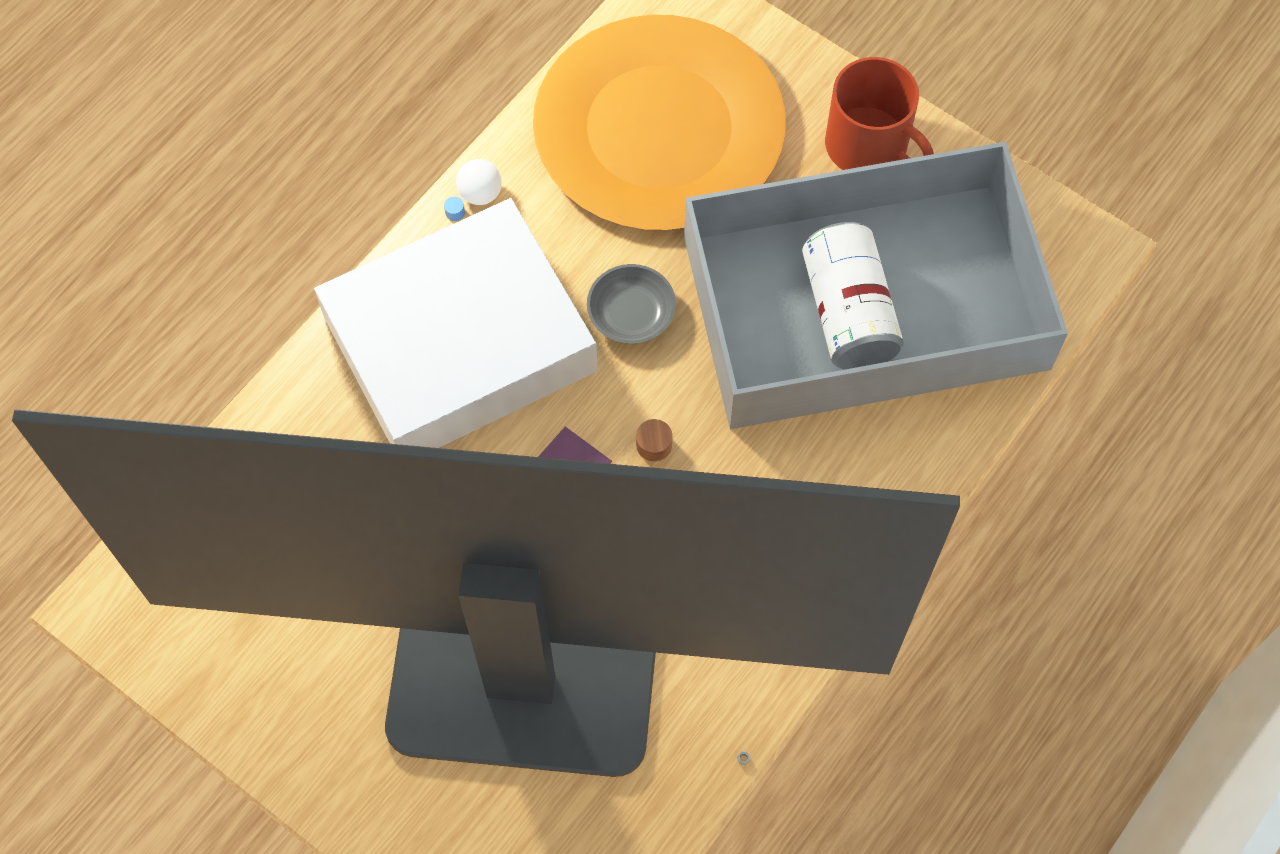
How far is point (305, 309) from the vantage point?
2692 mm

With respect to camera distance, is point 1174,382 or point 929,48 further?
point 929,48

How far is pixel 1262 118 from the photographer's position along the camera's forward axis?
2817mm

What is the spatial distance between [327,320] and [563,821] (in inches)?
19.81

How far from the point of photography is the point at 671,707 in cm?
160.6

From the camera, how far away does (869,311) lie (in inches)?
66.10

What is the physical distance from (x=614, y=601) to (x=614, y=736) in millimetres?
215

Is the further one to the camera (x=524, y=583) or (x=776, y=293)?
(x=776, y=293)

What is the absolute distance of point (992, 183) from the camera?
1.79 m

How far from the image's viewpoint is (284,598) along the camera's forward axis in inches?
58.59

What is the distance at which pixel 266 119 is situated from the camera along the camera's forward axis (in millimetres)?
2819

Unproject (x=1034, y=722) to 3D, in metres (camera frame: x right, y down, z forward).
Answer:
(0.509, 0.381, 2.451)

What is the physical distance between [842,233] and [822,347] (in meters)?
0.11

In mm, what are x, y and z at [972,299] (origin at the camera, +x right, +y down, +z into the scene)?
(308, -118, 1757)

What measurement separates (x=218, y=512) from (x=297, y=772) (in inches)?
13.76

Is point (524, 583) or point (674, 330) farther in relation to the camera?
point (674, 330)

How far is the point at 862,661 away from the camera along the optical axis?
4.885 ft
